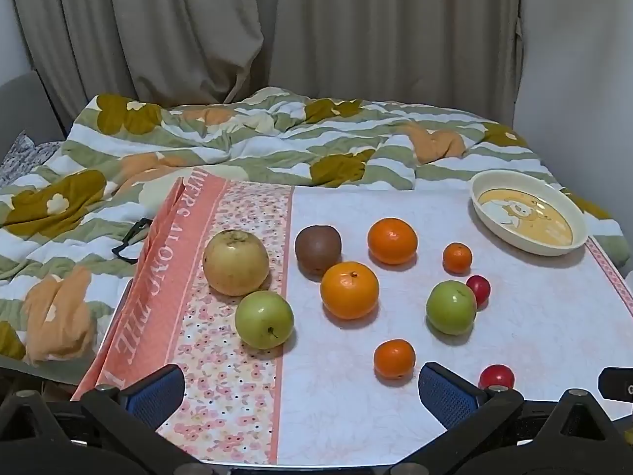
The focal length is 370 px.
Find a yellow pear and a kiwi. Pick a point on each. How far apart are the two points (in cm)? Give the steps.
Yellow pear: at (235, 262), depth ≈ 36.6 cm
Kiwi: at (317, 246), depth ≈ 40.0 cm
Offset across the image ≈ 8.6 cm
Depth offset = 40.0 − 36.6 = 3.4 cm
Straight-line distance = √(offset across the image² + depth offset²) = √(8.6² + 3.4²) = 9.2 cm
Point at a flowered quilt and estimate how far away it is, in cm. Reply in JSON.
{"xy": [228, 148], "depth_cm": 104.6}
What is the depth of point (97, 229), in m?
0.815
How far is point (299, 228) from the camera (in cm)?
48.1
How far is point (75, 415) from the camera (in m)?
0.083
